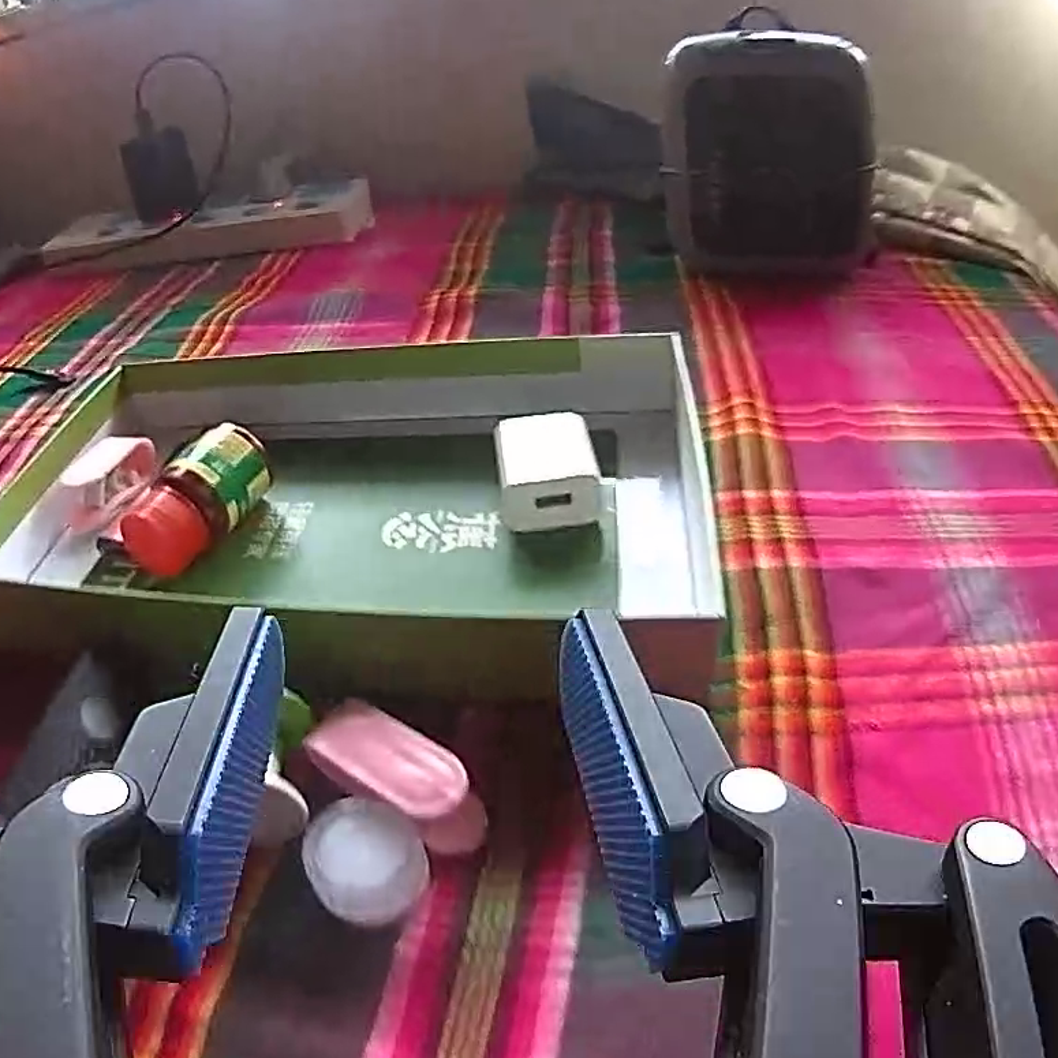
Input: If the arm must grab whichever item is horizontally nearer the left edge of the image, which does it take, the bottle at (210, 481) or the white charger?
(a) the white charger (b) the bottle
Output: (b) the bottle
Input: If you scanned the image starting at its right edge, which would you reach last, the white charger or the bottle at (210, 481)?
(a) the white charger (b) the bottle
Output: (b) the bottle
